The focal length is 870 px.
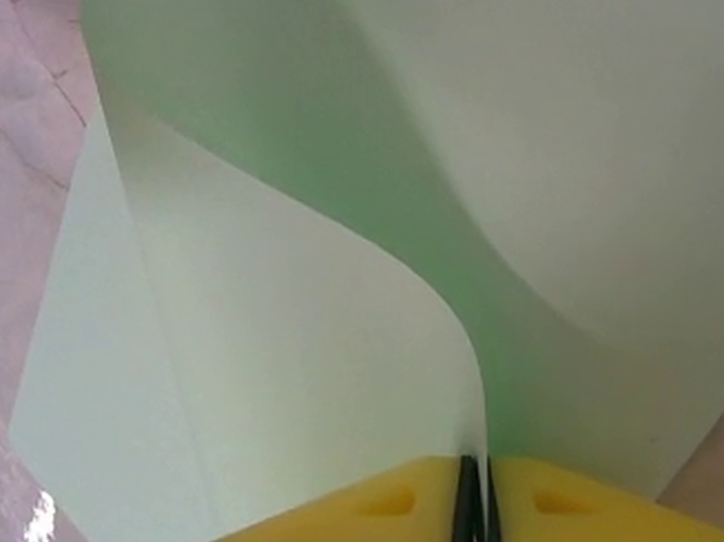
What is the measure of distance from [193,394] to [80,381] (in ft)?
0.094

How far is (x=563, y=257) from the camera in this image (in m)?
0.090

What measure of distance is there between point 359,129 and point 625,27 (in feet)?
0.116

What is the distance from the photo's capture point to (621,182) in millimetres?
84

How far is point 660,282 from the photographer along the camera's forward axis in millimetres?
84

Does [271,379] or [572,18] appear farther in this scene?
[271,379]

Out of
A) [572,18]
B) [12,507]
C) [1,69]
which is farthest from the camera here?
[12,507]

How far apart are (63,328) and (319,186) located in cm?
6.5

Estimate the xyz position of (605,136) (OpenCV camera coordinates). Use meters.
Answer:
(0.024, -0.013, 0.084)

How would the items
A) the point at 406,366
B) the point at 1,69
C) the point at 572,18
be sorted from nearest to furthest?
the point at 572,18
the point at 406,366
the point at 1,69

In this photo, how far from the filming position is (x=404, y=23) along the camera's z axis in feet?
0.311

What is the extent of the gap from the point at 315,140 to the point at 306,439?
0.135 feet

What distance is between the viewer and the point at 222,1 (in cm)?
11.2

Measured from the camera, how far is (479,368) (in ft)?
0.331

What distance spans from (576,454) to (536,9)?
0.048m

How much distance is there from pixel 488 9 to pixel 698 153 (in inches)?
1.04

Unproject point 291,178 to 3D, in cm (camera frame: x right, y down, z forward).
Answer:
(-0.9, -1.2, 11.2)

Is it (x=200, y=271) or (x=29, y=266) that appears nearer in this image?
(x=200, y=271)

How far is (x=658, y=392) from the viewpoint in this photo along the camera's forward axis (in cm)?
8.7

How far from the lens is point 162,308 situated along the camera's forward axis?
13.5 centimetres

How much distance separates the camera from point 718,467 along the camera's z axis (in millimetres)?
86

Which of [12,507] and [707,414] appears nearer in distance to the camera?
[707,414]

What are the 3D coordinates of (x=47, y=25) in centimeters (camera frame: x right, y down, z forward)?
(-4.8, -3.8, 13.5)
